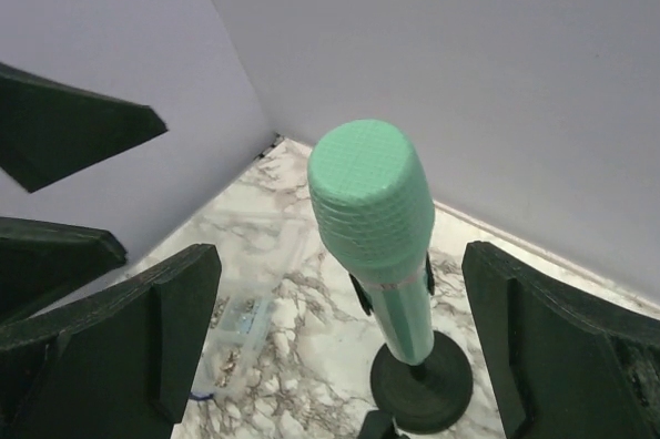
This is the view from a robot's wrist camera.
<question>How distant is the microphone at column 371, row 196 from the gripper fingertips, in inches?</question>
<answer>The fingertips are 1.1 inches from the microphone at column 371, row 196.</answer>
